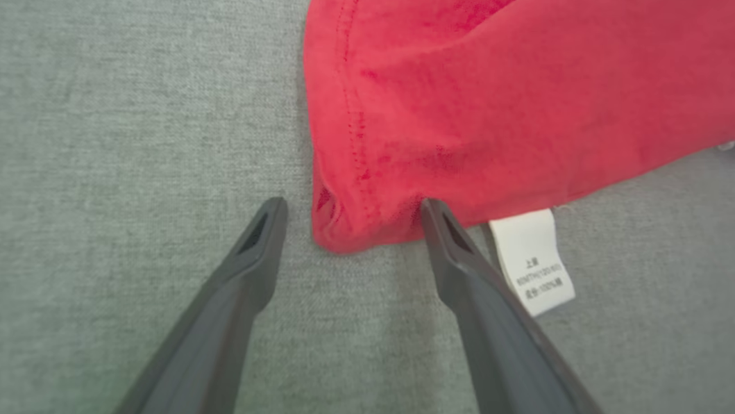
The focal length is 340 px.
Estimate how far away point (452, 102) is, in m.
0.115
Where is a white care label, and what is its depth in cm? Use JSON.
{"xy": [533, 260], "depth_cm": 10.8}
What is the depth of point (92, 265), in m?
0.081
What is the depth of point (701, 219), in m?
0.136
